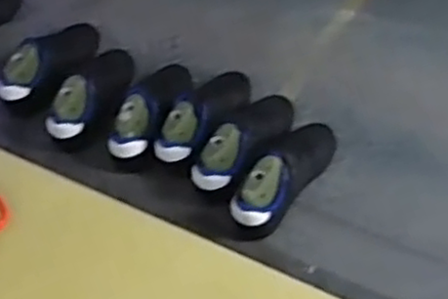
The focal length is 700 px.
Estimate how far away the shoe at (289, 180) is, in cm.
87.1
